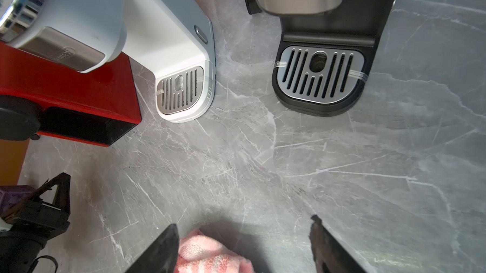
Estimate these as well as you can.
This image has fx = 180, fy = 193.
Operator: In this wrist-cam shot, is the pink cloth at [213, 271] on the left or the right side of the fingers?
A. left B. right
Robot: A.
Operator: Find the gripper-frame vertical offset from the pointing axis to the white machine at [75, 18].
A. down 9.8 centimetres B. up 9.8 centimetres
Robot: B.
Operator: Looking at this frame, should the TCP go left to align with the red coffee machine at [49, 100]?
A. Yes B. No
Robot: A.
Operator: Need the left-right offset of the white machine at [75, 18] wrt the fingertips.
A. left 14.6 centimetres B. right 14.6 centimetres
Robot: A.
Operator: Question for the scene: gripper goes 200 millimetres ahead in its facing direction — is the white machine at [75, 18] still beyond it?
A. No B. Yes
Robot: A.
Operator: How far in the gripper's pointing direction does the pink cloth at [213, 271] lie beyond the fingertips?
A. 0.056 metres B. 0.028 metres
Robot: A.
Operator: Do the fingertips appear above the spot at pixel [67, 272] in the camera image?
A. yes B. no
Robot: A.
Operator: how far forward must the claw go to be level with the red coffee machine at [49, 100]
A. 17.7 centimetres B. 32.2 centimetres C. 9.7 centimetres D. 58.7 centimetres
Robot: A.
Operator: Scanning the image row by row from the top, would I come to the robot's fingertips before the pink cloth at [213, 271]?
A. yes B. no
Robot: A.
